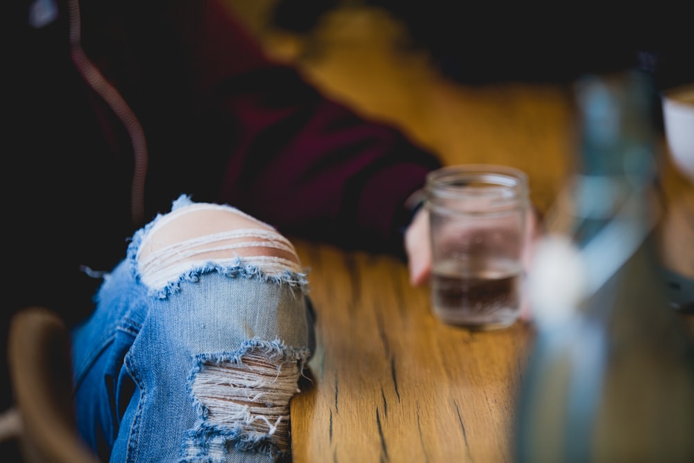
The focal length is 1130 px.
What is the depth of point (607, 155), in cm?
58.4
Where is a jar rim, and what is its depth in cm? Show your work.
Position in the image: (478, 176)
Edges: (426, 181), (527, 179)
Span in the image = √((527 − 426)² + (181 − 179)²) = 101 px
Physical span ≈ 7.0 cm
Distance from the camera = focal length × physical span ÷ span in the image = 1130 × 7.0 ÷ 101 = 78.3 cm
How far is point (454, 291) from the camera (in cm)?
76.3
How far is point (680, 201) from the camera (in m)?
0.909
